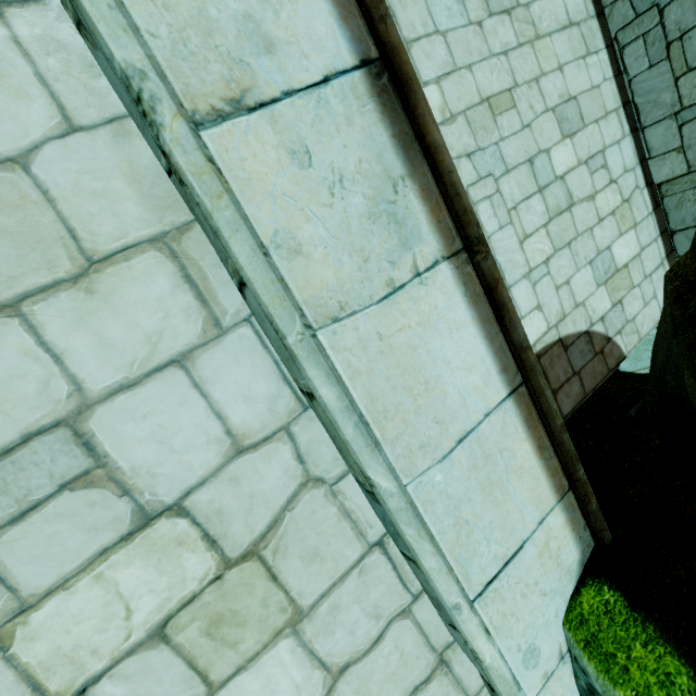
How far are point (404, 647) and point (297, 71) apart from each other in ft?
6.70

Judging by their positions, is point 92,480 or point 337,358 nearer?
point 337,358

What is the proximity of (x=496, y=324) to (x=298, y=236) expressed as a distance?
2.31 ft

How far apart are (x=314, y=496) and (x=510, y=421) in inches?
29.1

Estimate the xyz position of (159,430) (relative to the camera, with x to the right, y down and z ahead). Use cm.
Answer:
(-58, 25, 106)

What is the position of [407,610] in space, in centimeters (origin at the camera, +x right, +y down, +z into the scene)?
(25, 109, 144)

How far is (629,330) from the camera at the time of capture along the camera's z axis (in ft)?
14.1

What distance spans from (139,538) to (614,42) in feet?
19.9

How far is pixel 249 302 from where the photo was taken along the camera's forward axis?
3.59 ft

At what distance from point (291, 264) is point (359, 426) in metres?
0.46

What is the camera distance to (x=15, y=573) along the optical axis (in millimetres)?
936

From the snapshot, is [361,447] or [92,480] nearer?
[361,447]

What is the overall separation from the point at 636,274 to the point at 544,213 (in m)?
1.73

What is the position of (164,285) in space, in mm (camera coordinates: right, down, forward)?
(-554, -189, 1053)

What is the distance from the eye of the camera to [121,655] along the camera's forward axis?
1.04 m

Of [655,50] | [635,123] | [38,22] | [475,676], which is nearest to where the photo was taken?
[38,22]

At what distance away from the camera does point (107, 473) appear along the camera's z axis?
39.6 inches

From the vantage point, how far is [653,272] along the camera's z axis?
14.7ft

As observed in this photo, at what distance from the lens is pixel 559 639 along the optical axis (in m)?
1.31

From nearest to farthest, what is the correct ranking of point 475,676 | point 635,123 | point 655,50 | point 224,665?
1. point 224,665
2. point 475,676
3. point 655,50
4. point 635,123

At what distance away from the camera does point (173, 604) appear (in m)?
1.09

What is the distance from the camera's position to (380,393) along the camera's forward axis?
986 millimetres

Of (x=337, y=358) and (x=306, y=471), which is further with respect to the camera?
(x=306, y=471)
